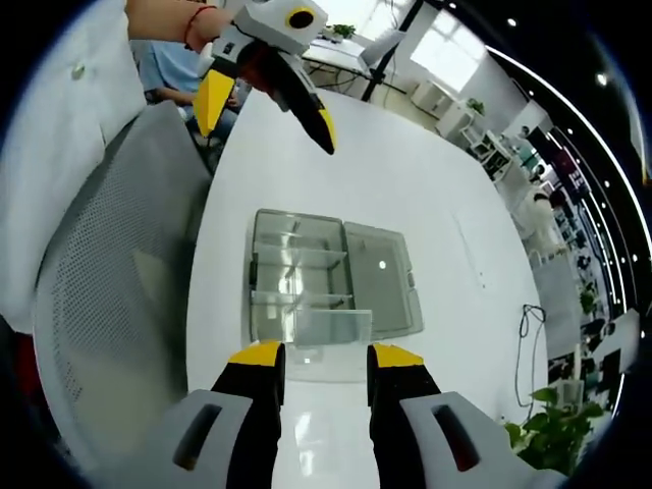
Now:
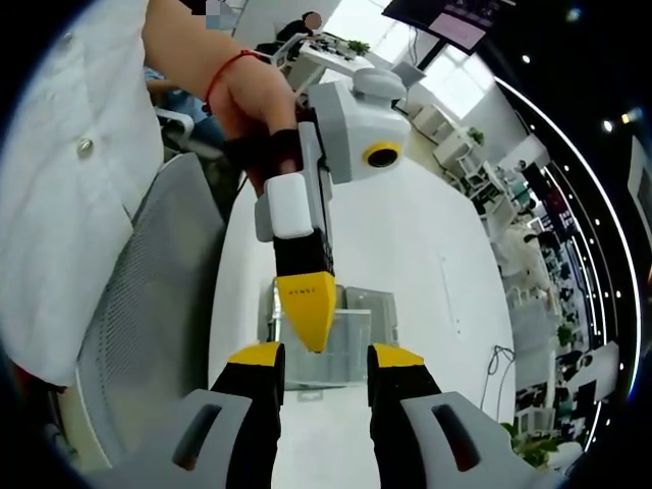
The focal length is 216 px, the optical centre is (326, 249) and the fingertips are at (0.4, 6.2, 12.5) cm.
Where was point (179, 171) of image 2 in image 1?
[161, 117]
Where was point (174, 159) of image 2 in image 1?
[156, 106]
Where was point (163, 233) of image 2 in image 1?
[141, 177]
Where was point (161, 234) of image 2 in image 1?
[138, 178]
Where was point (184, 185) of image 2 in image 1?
[166, 131]
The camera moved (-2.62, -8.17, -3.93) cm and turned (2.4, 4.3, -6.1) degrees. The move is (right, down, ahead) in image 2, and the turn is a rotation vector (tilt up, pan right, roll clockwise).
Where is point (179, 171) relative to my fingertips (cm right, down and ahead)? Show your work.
Same point in image 1: (161, 117)
Lens distortion: too large to triangulate
Depth by eye ≈ 19.7 cm
Right of the camera ≈ -17.0 cm
Down from the camera ≈ -9.1 cm
Offset = (right, down, depth) - fingertips = (-17.0, -9.1, 19.7) - (0.4, 6.2, 12.5) = (-17.4, -15.3, 7.2) cm
Between the fingers? no
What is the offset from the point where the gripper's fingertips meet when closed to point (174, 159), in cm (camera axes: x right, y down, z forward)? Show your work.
Same point in image 1: (156, 106)
Lens distortion: too large to triangulate
Depth by eye ≈ 18.5 cm
Right of the camera ≈ -17.2 cm
Down from the camera ≈ -10.2 cm
Offset = (right, down, depth) - fingertips = (-17.2, -10.2, 18.5) - (0.4, 6.2, 12.5) = (-17.6, -16.4, 6.0) cm
Between the fingers? no
